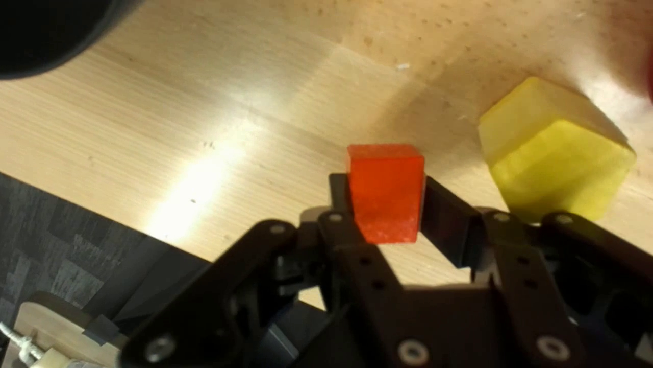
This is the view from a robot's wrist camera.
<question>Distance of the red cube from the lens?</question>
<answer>Approx. 15.3 centimetres</answer>
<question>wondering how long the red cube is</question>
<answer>Approx. 4.3 centimetres</answer>
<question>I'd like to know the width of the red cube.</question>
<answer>Approx. 3.0 centimetres</answer>
